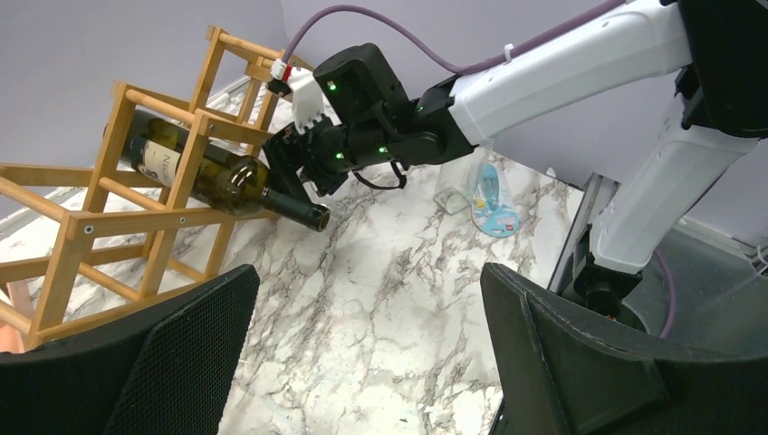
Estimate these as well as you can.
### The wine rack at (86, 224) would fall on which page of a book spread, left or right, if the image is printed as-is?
left

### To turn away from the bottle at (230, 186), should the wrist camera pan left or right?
right

